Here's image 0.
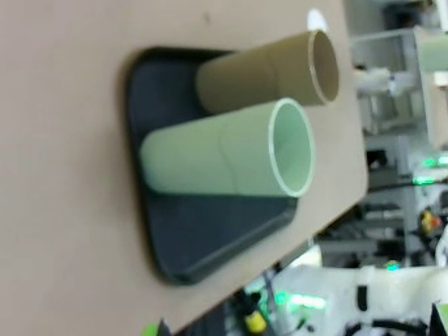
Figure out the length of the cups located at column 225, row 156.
174mm

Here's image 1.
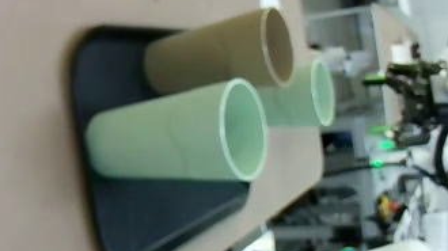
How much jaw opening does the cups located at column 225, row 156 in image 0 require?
75mm

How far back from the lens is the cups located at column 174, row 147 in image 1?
411mm

